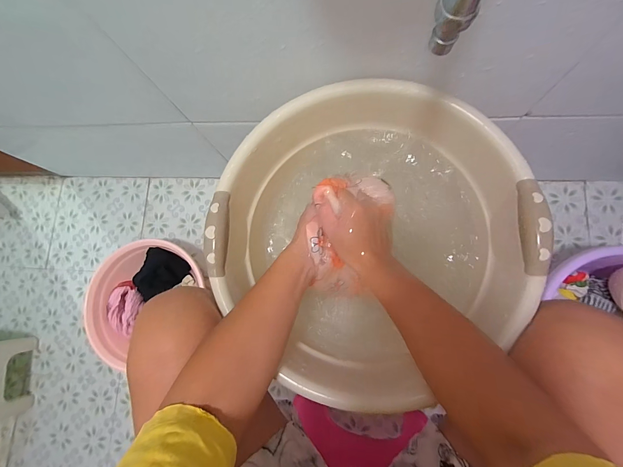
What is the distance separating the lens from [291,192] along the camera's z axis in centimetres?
52.2

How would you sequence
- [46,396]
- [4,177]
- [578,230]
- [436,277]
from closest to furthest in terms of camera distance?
1. [436,277]
2. [578,230]
3. [46,396]
4. [4,177]

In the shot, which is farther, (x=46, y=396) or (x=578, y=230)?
(x=46, y=396)

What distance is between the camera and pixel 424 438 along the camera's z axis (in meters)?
0.389

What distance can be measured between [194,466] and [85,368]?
0.909 m

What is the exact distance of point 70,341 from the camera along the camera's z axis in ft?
2.937

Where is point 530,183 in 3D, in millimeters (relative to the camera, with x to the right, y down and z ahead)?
(268, -61, 359)

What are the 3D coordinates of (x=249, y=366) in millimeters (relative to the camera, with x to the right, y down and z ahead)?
(-62, 134, 295)

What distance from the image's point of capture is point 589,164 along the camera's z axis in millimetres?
756

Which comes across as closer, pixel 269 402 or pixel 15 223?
pixel 269 402

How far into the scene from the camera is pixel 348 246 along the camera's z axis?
36.5 cm

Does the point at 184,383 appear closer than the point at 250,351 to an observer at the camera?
Yes

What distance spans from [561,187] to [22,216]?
1.617m

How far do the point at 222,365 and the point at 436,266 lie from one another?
0.333 m

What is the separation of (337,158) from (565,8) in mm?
307

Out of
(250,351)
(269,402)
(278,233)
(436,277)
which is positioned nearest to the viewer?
(250,351)

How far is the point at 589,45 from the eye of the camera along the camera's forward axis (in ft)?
1.174

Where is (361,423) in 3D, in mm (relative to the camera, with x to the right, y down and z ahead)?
(123, 471, 727)

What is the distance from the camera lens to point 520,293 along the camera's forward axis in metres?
0.347

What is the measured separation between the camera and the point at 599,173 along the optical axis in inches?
29.65

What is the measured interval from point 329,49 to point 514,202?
1.003ft

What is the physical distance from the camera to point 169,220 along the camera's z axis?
888mm

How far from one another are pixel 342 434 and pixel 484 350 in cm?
51.7
